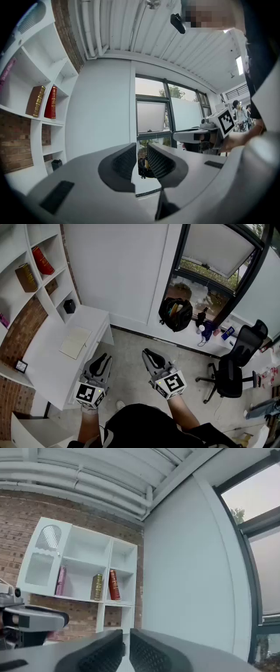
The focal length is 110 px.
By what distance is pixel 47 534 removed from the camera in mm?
727

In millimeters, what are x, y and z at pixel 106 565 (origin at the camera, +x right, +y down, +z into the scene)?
(-304, 47, 948)

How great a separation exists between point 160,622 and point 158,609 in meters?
0.144

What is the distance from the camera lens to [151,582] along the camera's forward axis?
52.82 inches

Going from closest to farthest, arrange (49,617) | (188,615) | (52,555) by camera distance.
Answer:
(49,617), (52,555), (188,615)

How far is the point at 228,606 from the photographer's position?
589 millimetres

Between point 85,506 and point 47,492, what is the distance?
0.585 metres

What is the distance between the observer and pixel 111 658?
70 mm

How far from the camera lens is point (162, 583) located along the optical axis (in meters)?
1.184

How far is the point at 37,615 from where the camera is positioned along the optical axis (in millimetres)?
101

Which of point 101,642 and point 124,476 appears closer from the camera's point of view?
point 101,642

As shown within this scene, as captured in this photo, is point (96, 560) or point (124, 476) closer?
point (96, 560)

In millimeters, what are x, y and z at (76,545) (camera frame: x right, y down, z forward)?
(-681, -175, 1076)

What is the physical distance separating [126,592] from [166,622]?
514mm

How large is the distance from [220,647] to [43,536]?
1.568m

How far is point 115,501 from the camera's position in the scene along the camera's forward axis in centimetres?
134.2

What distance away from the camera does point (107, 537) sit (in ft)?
3.504

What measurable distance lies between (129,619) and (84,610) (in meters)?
0.478

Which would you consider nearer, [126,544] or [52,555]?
[52,555]

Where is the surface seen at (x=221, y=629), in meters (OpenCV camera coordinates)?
(0.575, 0.445, 0.559)

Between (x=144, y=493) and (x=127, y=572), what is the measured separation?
1.339 meters

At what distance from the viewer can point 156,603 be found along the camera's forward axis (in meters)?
1.164

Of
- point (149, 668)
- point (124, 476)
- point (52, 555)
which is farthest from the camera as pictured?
point (124, 476)
